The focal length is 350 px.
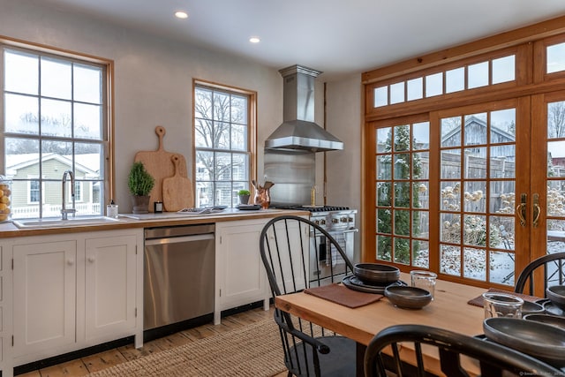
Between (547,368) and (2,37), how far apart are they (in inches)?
139

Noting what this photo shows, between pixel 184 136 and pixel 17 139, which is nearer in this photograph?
pixel 17 139

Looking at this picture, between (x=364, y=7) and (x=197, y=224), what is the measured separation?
2232 mm

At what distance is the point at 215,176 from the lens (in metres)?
3.91

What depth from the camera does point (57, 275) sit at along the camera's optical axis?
2215mm

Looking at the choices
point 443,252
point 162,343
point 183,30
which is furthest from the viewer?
point 443,252

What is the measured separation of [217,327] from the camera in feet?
9.60

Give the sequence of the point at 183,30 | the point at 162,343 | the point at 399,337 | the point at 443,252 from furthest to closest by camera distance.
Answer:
the point at 443,252 → the point at 183,30 → the point at 162,343 → the point at 399,337

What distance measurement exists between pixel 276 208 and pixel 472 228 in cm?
209

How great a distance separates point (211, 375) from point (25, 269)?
131cm

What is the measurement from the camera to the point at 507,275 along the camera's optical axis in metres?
3.40

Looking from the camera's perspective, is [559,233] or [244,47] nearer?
[559,233]

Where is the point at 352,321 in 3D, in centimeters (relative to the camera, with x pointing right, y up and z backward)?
(21, -41, -106)

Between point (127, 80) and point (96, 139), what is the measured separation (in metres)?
0.60

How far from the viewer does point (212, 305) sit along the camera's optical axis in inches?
117

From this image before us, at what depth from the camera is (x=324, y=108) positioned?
4977mm

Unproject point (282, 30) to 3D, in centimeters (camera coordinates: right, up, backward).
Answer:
(0, 148, -325)

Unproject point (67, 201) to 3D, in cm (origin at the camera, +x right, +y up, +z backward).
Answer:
(-184, -11, -297)

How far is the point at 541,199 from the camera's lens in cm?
313

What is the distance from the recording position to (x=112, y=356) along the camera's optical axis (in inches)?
94.9

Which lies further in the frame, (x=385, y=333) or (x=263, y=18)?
(x=263, y=18)

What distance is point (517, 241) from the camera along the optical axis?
329 cm

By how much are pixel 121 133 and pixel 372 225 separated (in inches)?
123
